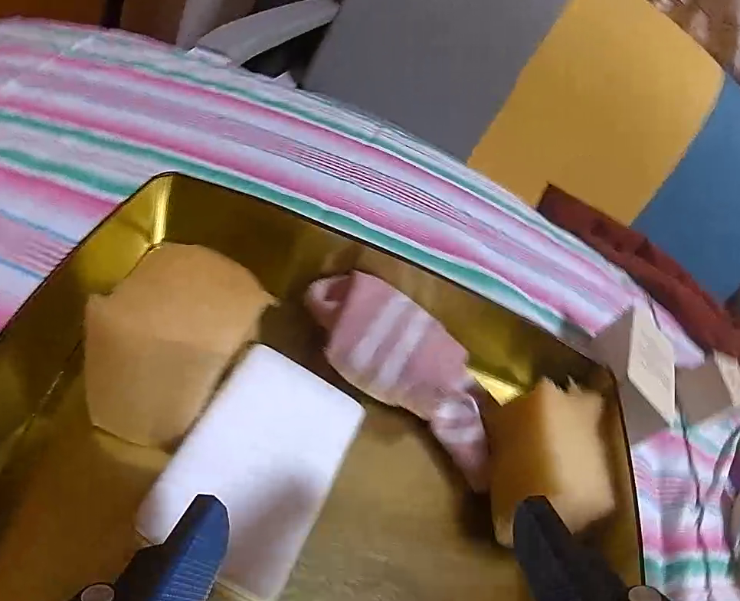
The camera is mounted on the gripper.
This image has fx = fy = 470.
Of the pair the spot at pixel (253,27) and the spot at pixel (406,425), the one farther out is the spot at pixel (253,27).
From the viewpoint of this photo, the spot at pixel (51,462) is 14.7cm away.
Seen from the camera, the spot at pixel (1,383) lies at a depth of 13.1cm.
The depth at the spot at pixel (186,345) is 15.2cm.
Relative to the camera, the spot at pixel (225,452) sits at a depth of 15.6cm.
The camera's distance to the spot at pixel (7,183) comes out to 22.7cm.
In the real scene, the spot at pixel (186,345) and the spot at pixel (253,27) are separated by 59.2cm, point to point.
